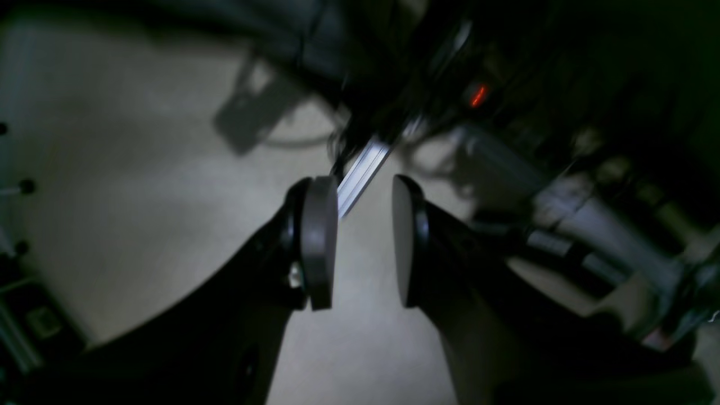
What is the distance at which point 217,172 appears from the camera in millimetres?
237

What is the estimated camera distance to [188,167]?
0.776 feet
